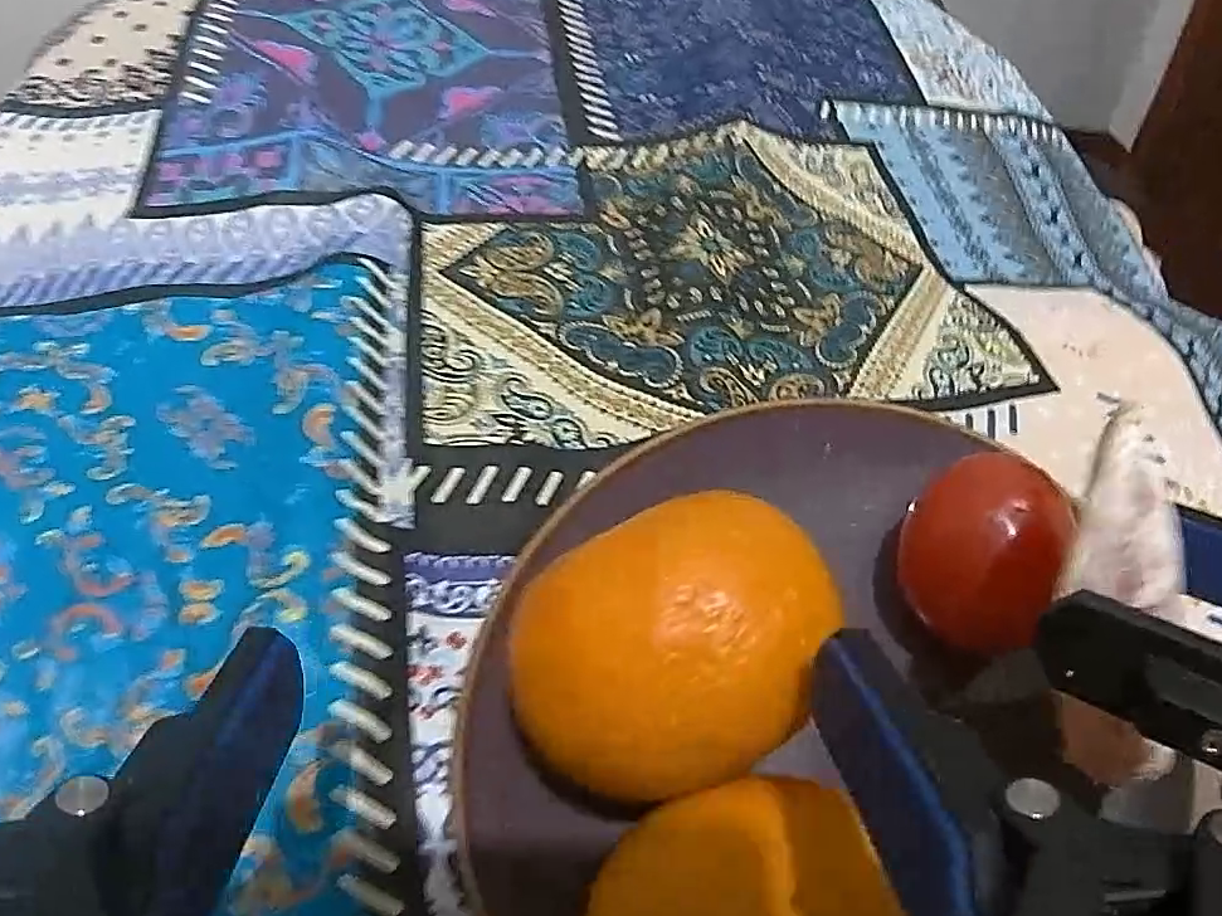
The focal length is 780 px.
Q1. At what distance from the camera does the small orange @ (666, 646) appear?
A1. approx. 12.4cm

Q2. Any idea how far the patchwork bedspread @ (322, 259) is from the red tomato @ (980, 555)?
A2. approx. 22.7cm

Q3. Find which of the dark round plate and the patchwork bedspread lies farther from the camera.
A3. the patchwork bedspread

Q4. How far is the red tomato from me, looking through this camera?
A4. approx. 15.7cm

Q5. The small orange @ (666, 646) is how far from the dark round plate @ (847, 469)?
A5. approx. 9.9cm

